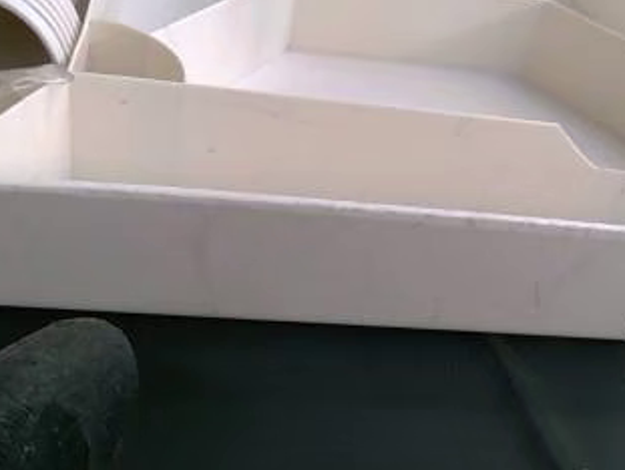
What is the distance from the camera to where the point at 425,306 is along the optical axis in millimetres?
194

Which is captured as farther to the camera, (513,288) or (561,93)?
(561,93)

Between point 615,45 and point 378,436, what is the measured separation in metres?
0.194

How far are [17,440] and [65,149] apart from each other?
141mm

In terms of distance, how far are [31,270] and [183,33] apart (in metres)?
0.093

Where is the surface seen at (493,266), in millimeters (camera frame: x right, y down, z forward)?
(42, 7, 189)

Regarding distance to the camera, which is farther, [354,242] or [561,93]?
[561,93]

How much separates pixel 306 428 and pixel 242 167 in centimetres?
7.2

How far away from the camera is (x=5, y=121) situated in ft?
0.574

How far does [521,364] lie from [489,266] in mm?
29

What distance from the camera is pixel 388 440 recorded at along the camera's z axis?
174 millimetres

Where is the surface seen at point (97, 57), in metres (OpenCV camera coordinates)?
(-0.056, -0.046, 0.211)

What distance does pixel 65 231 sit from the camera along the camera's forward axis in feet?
0.538

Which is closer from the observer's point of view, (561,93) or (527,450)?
(527,450)

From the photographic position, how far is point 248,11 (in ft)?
0.872

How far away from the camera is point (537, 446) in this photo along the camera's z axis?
18.0 cm

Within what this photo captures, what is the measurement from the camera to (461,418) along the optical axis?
0.600ft

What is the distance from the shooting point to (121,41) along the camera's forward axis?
211 mm

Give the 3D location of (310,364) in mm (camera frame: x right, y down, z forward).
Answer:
(0, 30, 186)

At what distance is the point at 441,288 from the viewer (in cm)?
19.1

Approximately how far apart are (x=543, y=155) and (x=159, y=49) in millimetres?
107
